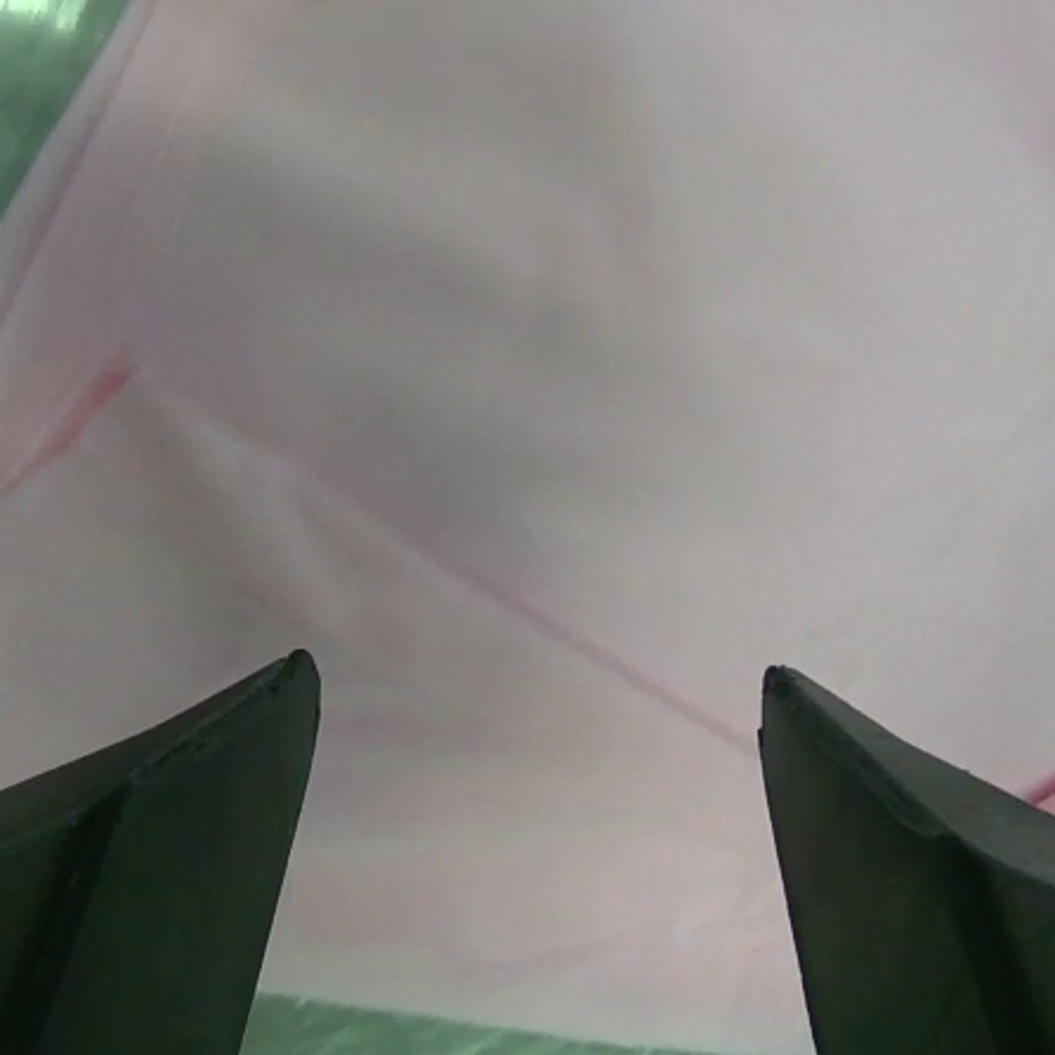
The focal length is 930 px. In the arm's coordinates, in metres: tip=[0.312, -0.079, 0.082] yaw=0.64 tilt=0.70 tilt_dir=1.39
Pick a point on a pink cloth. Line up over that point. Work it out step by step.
Pink cloth: pixel (562, 367)
Where the gripper would land: (379, 536)
Offset right in the image ≈ 0.046 m
Offset up in the image ≈ 0.033 m
Image right, in the arm's axes = (cos(yaw), sin(yaw)) = (cos(0.64), sin(0.64)) = (0.802, 0.597)
Image up, in the arm's axes = (-sin(yaw), cos(yaw)) = (-0.597, 0.802)
Move = offset right × image right + offset up × image up = 0.046 × (0.802, 0.597) + 0.033 × (-0.597, 0.802) = (0.017, 0.054) m
New position = tip + move = (0.312, -0.079) + (0.017, 0.054) = (0.329, -0.025) m
Distance to move = √(0.017² + 0.054²) = 0.057 m
Lined up before moving (within 0.02 m)? 0.057 ≥ 0.02, so no
